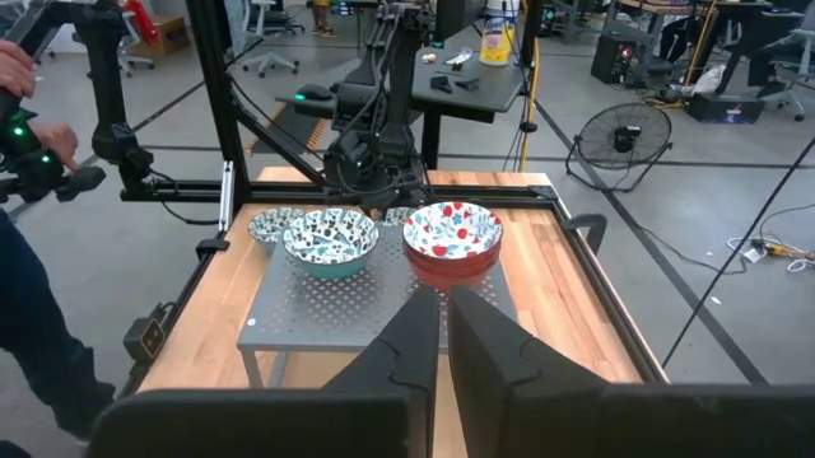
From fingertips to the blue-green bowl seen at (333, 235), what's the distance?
0.450 m.

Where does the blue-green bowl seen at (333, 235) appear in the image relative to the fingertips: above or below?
Above.

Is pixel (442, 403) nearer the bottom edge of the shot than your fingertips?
Yes.

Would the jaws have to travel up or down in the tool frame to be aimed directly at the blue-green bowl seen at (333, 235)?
Down.

